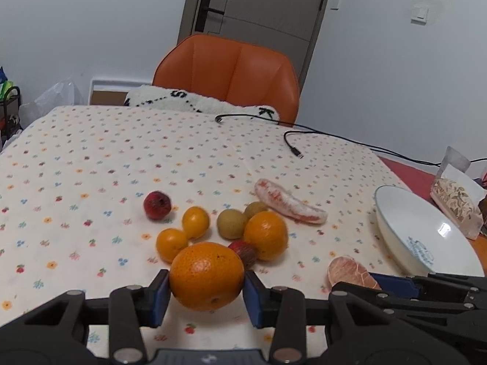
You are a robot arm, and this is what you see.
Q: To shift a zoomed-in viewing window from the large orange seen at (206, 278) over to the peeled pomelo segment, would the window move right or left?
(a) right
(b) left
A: (a) right
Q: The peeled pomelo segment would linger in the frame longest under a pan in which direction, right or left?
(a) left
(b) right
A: (b) right
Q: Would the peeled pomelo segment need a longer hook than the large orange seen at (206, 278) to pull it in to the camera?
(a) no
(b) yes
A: (b) yes
